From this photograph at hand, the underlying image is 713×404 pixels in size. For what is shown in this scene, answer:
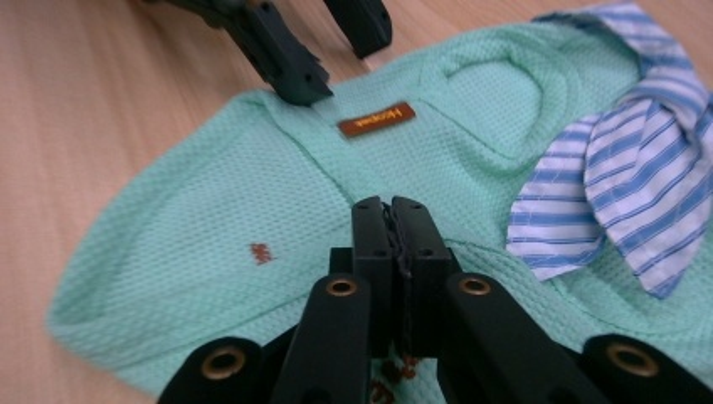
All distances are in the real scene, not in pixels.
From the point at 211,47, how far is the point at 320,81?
64 mm

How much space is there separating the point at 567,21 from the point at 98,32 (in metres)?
0.214

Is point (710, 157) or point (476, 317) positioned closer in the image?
point (476, 317)

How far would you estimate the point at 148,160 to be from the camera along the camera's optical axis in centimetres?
13.9

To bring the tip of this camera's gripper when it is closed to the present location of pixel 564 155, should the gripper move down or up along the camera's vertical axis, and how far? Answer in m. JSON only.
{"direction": "up", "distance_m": 0.024}

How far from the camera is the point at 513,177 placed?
143 mm

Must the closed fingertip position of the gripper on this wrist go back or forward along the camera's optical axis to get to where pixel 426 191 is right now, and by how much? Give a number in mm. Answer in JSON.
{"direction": "forward", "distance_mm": 29}

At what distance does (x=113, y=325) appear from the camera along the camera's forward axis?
87mm

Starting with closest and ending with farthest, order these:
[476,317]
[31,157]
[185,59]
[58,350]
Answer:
[476,317] → [58,350] → [31,157] → [185,59]

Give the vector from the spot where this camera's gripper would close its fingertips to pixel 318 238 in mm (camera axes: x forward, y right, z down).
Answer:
(12, -21, 6)

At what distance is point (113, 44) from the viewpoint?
0.164 metres

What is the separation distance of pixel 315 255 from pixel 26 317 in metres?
0.091

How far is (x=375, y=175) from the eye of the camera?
0.142m

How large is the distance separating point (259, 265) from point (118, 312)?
0.042 meters

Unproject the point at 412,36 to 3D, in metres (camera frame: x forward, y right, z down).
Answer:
(0.185, 0.029, -0.084)

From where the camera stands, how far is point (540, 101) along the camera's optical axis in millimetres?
165

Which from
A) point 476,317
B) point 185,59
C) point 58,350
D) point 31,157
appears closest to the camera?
point 476,317

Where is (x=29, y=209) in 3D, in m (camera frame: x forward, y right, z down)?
(0.127, -0.114, 0.003)

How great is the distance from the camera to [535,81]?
171 mm

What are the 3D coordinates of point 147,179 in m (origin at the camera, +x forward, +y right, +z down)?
(0.130, -0.074, -0.008)

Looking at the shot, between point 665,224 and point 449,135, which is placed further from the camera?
point 449,135

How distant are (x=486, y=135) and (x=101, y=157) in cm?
15.2

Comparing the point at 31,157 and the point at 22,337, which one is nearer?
the point at 22,337

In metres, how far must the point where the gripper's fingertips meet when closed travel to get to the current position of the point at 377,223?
0.022

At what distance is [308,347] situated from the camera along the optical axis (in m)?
0.055

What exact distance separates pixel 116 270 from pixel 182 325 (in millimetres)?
46

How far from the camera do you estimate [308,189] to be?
138mm
